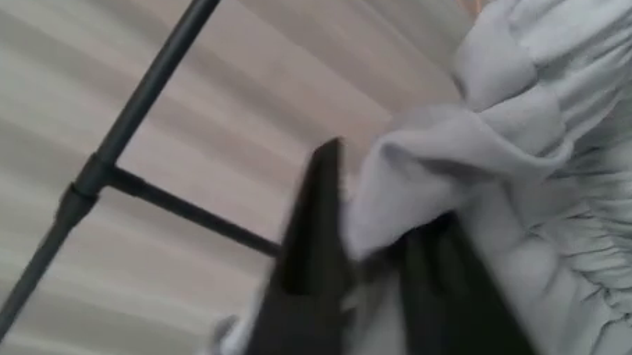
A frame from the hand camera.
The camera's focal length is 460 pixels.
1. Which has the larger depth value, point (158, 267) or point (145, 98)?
point (158, 267)
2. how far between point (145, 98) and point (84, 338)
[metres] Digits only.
1.07
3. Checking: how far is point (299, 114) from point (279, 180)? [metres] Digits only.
0.20
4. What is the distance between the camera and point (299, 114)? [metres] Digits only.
1.30
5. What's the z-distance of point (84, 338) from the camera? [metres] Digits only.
1.27
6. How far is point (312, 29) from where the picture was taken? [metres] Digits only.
1.21
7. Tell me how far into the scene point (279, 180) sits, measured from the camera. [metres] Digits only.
1.35
